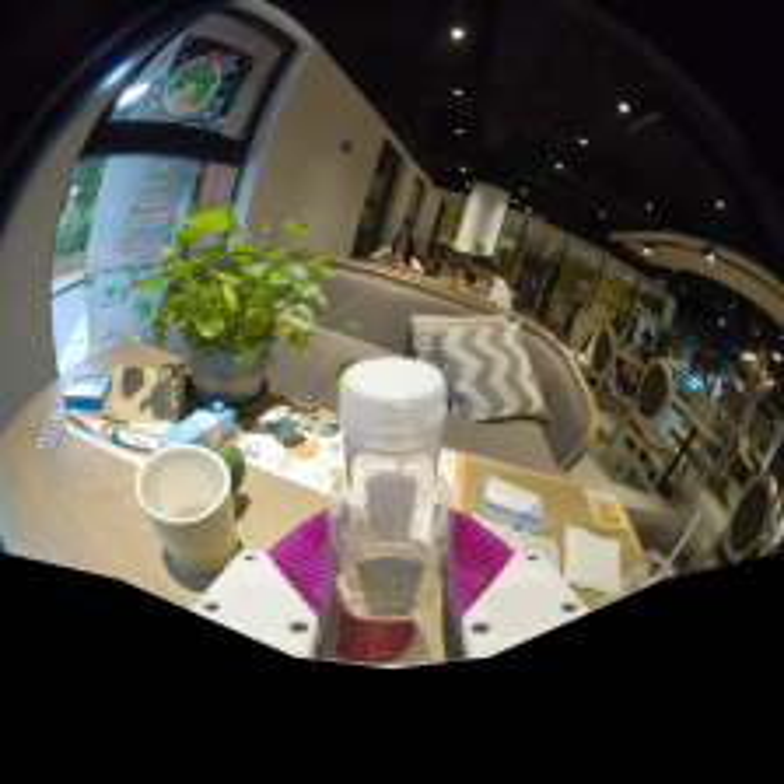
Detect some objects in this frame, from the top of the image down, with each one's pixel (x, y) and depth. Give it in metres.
white cylindrical lamp: [484, 211]; 4.190 m
green potted plant: [229, 295]; 0.305 m
gray sofa: [386, 299]; 1.319 m
wooden chair: [603, 351]; 2.266 m
gray chevron pillow: [488, 369]; 1.078 m
brown paper bag: [138, 393]; 0.344 m
blue and white box: [211, 425]; 0.328 m
white mug: [183, 495]; 0.227 m
blue and white box: [512, 505]; 0.375 m
white napkin: [589, 561]; 0.322 m

